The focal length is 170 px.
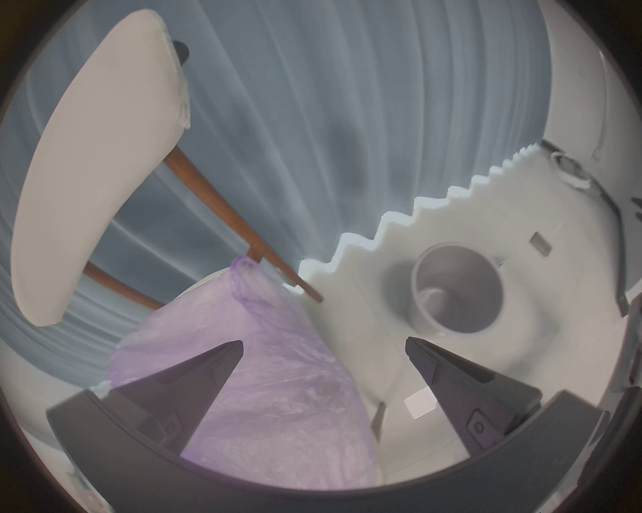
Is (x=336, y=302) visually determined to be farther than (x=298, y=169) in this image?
Yes

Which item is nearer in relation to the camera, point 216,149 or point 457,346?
point 216,149

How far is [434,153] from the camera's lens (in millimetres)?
527

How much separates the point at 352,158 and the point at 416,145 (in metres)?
0.228

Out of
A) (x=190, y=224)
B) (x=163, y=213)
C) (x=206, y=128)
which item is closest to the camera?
(x=206, y=128)

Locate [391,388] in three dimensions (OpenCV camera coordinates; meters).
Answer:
(0.210, 0.390, 0.417)

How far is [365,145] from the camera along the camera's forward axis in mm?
369

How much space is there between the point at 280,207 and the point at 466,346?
0.708 m

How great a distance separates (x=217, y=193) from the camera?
226mm

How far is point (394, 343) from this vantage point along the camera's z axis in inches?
19.22

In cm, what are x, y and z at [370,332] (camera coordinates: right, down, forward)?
(16.3, 24.6, 52.8)

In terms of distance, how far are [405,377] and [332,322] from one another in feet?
0.974

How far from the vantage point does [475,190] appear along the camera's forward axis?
0.683 metres

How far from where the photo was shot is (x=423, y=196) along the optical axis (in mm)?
696

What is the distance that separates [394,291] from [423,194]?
467 millimetres

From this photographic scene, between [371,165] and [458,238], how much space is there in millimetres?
500

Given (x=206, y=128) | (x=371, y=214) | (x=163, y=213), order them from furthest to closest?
1. (x=371, y=214)
2. (x=163, y=213)
3. (x=206, y=128)

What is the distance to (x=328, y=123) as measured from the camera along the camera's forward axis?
361 millimetres

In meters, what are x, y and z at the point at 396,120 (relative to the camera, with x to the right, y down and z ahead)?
(0.222, -0.403, 0.402)

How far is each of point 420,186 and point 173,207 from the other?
88.2cm

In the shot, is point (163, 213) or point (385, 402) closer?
point (163, 213)

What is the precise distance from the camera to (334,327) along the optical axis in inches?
22.43

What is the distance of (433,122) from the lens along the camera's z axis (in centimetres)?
43.6
